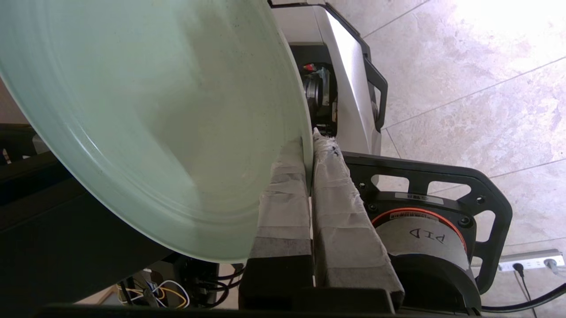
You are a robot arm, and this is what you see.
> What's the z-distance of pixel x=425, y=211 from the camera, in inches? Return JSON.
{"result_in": 9.8}
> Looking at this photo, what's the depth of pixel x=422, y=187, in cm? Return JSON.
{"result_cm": 27.0}
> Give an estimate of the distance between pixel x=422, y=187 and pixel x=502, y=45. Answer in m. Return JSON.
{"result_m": 0.853}
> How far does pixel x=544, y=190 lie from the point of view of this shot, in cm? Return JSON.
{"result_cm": 100.5}
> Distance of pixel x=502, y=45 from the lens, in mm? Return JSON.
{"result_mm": 842}
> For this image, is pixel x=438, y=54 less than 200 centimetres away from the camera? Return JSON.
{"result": true}
